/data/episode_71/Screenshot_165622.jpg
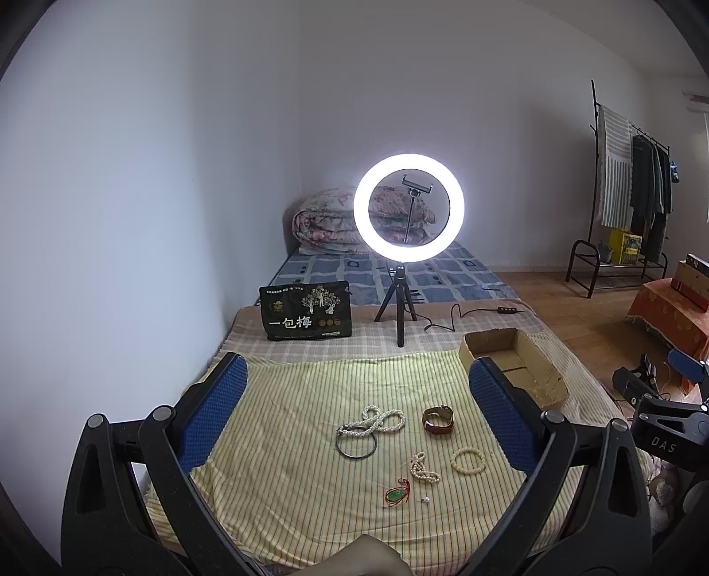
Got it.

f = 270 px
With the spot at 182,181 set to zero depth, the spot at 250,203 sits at 428 millimetres.
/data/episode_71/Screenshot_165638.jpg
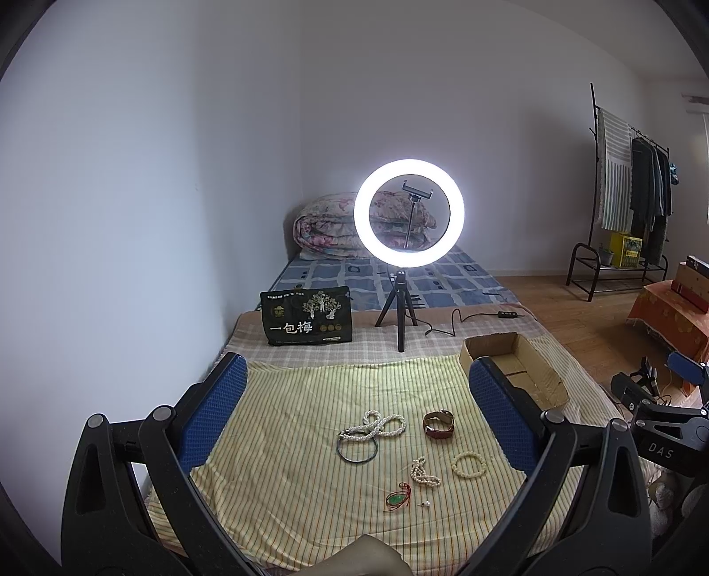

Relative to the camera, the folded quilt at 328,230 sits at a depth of 1377 millimetres.
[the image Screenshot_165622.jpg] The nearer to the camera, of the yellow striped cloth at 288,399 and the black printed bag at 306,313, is the yellow striped cloth.
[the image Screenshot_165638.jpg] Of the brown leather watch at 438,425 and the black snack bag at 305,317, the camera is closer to the brown leather watch.
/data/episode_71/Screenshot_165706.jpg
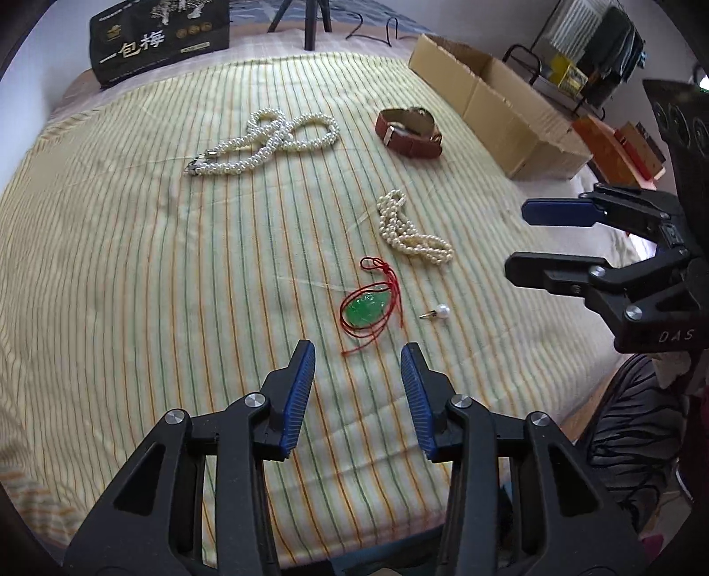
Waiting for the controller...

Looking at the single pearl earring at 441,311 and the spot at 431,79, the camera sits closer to the single pearl earring at 441,311.
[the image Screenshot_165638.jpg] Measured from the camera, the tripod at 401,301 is 698 millimetres away.
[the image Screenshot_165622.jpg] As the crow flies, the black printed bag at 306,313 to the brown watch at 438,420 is 416 millimetres.
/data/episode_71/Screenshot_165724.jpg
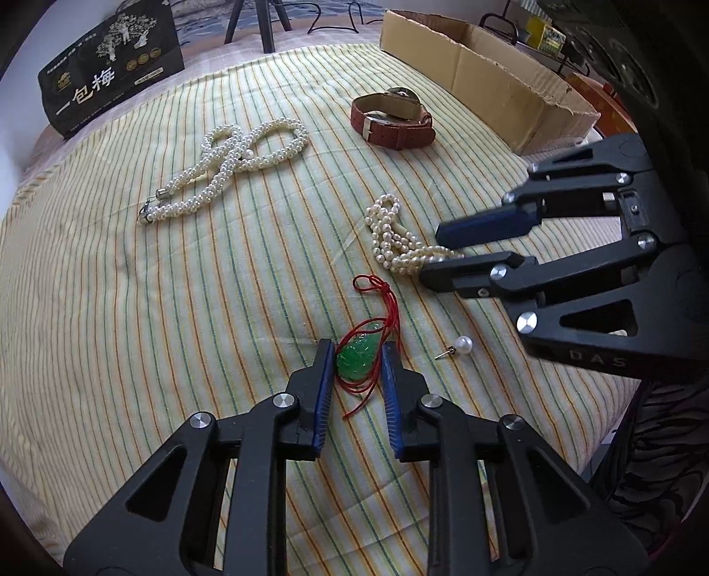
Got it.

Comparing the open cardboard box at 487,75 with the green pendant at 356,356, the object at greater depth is the open cardboard box.
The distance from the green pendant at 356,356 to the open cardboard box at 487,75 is 247 millimetres.
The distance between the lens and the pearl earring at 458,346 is 121 millimetres.
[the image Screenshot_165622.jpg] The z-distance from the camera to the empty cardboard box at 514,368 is 543 millimetres.
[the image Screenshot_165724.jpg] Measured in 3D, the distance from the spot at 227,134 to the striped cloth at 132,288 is 130 millimetres.
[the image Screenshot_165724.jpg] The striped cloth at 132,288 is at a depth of 117 millimetres.
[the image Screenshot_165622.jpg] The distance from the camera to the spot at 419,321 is 783 millimetres.
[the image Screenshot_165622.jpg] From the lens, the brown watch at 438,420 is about 450 millimetres away.
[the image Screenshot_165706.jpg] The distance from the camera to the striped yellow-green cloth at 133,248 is 134 millimetres.
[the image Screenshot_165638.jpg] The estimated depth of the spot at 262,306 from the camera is 683 millimetres.
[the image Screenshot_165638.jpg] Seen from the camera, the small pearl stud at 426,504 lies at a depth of 296 millimetres.
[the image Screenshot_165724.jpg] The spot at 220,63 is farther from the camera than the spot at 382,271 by 109 millimetres.
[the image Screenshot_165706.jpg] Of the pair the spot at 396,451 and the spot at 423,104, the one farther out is the spot at 423,104.
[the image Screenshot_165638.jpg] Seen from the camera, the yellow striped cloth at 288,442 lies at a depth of 415 millimetres.
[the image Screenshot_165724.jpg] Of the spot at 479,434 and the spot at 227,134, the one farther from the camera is the spot at 227,134.
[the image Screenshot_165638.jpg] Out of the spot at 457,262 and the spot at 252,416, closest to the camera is the spot at 252,416.
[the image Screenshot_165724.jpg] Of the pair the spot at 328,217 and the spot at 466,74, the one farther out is the spot at 466,74.
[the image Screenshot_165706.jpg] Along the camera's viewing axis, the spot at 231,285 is 143 millimetres out.
